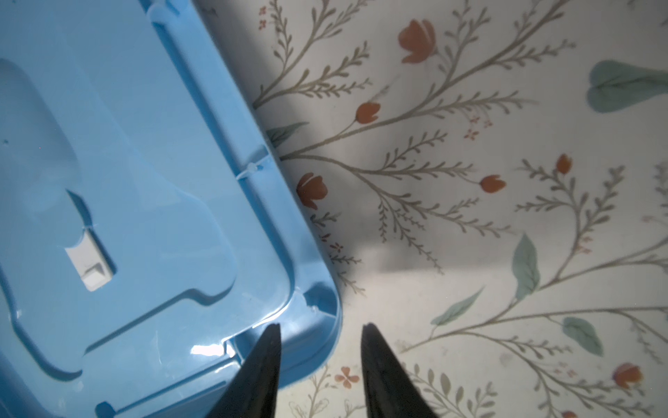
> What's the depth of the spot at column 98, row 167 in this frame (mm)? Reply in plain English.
About 121 mm from the camera.
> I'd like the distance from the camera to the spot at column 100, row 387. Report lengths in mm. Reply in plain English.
145 mm.
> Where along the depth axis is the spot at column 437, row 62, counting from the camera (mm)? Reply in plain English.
Close to 98 mm.
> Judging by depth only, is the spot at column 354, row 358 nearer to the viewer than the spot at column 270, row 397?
no
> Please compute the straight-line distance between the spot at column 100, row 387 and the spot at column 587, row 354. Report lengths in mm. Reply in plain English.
Just about 266 mm.
